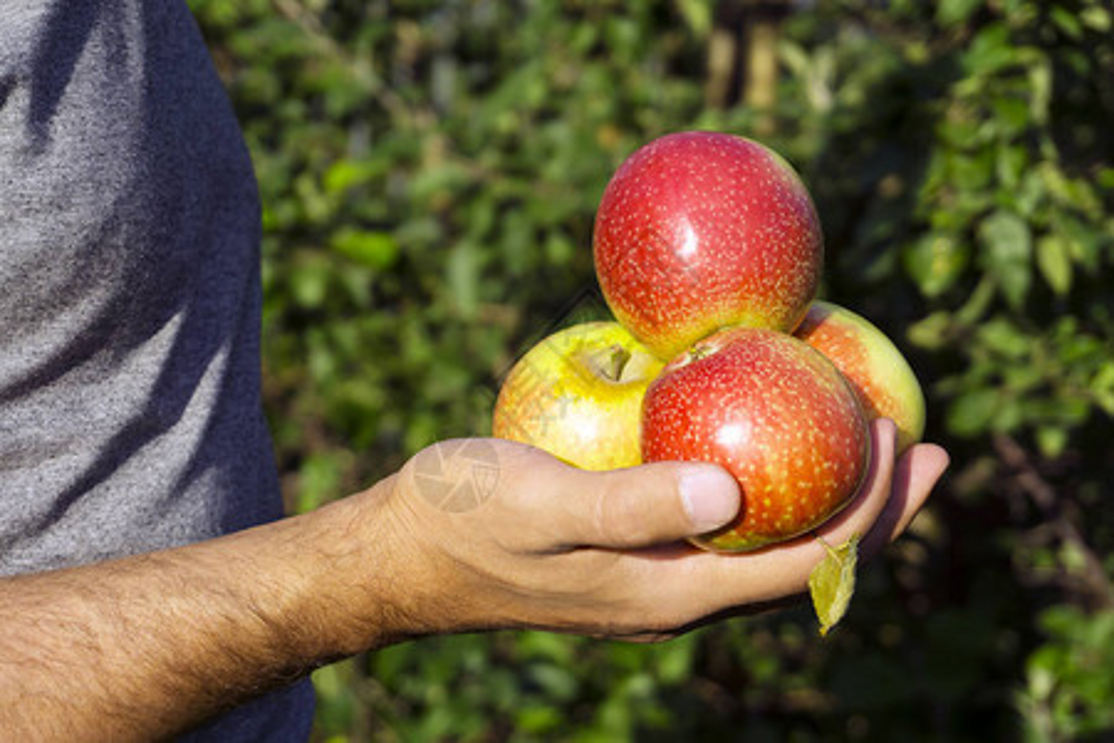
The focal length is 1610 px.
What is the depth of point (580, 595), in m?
0.540
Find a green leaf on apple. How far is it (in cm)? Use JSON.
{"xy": [833, 583], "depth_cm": 53.0}
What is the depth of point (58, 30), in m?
0.523
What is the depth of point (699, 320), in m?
0.581
